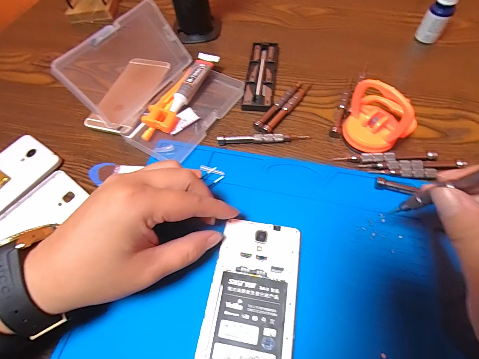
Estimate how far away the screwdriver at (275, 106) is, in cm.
31.7
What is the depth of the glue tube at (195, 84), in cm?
33.8
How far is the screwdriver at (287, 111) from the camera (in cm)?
31.5
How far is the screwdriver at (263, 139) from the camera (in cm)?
29.3
